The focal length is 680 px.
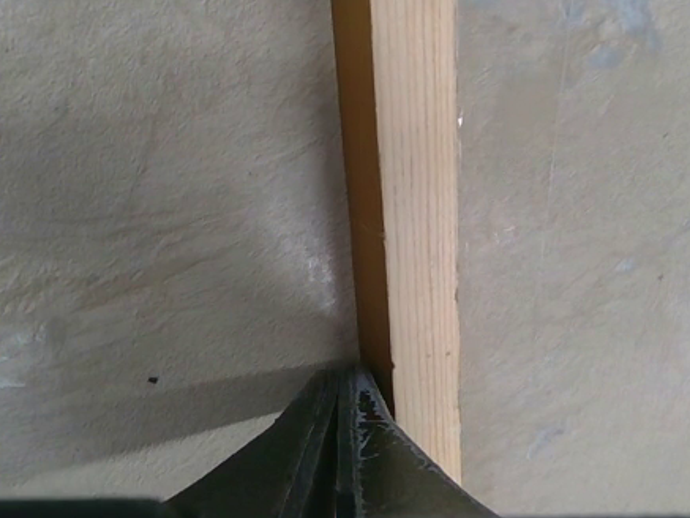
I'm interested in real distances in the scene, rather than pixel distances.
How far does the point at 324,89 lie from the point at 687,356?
5.18 inches

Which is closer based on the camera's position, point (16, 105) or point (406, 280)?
point (16, 105)

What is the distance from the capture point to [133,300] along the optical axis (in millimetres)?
130

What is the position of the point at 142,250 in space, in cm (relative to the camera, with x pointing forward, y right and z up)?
(12.7, -3.7, 0.2)

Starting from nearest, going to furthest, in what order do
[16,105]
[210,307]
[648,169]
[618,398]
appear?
[16,105] < [210,307] < [648,169] < [618,398]

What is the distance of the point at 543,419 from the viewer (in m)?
0.177

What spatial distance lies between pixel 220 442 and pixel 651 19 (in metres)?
0.130

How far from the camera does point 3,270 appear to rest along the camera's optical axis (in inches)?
4.76

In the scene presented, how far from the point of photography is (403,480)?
0.273 feet

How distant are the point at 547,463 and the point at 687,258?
67 millimetres

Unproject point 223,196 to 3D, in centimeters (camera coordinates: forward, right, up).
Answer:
(12.8, -2.3, 1.2)

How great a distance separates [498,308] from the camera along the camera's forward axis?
0.520 ft

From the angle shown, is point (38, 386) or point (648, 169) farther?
point (648, 169)

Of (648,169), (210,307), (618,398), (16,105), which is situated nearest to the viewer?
(16,105)

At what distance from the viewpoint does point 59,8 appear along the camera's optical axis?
109 millimetres

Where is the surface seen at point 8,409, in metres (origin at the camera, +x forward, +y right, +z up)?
(0.131, -0.064, -0.029)

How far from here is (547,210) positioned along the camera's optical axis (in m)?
0.153

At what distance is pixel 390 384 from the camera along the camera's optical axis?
0.486ft

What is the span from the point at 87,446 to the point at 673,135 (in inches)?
5.77

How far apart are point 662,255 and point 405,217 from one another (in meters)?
0.078

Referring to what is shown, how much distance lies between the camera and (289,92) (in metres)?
0.125

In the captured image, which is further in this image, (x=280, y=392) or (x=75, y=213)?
(x=280, y=392)

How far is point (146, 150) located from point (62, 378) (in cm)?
4.7
